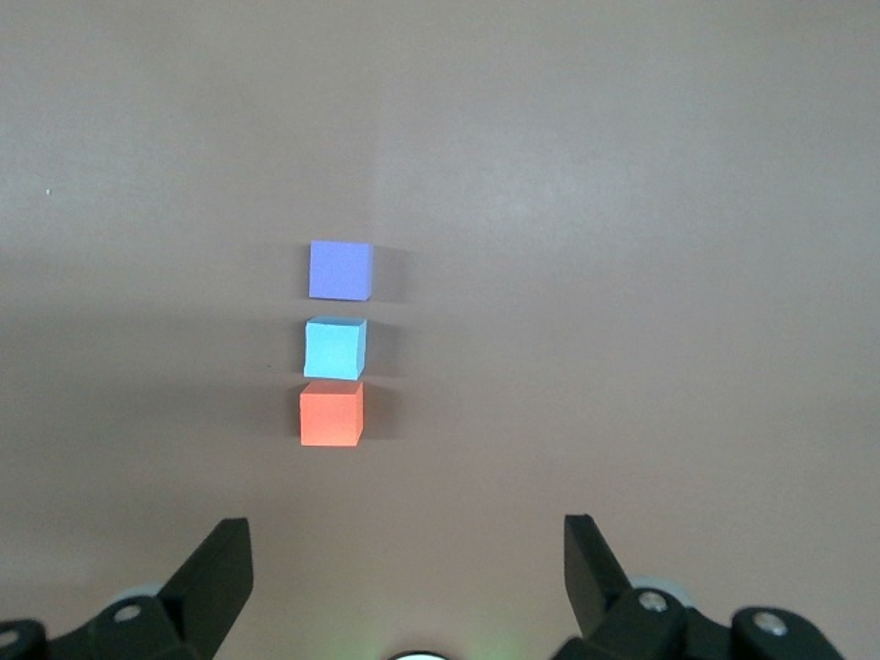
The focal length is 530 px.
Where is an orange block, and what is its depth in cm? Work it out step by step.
Pixel: (332, 404)
Edge pixels: (331, 381), (331, 446)
Apparent size = 446 − 381 = 65 px
Real size ≈ 7.3 cm
Depth = focal length × real size / apparent size = 530 × 7.3 / 65 = 59.5 cm
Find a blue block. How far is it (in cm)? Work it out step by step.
Pixel: (334, 340)
Edge pixels: (333, 379), (337, 318)
Apparent size = √((337 − 333)² + (379 − 318)²) = 61 px
Real size ≈ 6.7 cm
Depth = focal length × real size / apparent size = 530 × 6.7 / 61 = 58.2 cm
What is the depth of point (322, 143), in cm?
59.3
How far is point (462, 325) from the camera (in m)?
0.631
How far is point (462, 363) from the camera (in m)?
0.639
